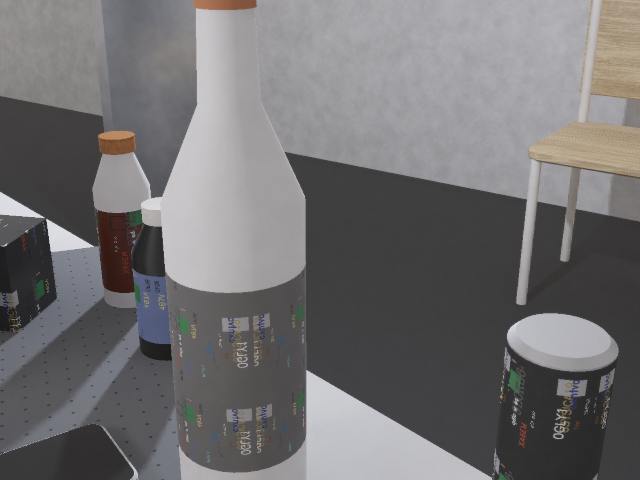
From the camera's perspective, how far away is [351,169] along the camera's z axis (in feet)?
11.56

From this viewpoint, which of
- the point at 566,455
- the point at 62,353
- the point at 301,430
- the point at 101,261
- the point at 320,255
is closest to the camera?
the point at 566,455

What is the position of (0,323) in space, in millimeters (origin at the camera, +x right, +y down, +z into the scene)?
(-268, 70, 668)

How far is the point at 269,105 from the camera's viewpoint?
12.304ft

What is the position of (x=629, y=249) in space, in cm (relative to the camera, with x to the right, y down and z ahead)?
(104.2, 3.2, 268.5)

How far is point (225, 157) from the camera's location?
1.264ft

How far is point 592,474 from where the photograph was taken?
40.0 cm

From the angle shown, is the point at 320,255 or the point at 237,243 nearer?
the point at 237,243

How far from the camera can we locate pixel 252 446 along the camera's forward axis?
43.4 centimetres

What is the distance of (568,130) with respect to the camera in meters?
2.33

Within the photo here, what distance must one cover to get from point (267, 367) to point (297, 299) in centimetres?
3.9

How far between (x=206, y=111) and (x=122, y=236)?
323 mm

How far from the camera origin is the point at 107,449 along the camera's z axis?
1.672 feet

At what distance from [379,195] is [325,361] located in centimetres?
130.6

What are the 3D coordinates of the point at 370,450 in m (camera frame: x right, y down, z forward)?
(0.033, 0.138, 0.523)

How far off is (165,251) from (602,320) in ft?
6.58

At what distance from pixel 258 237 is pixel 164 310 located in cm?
24.4

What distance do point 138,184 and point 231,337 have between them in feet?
1.01

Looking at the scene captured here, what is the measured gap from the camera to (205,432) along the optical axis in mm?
434

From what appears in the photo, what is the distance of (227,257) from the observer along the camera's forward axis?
0.39 meters

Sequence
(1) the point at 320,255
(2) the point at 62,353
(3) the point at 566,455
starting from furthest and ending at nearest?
1. (1) the point at 320,255
2. (2) the point at 62,353
3. (3) the point at 566,455

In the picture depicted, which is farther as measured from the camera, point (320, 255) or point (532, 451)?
point (320, 255)

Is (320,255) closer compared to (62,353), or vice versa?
(62,353)
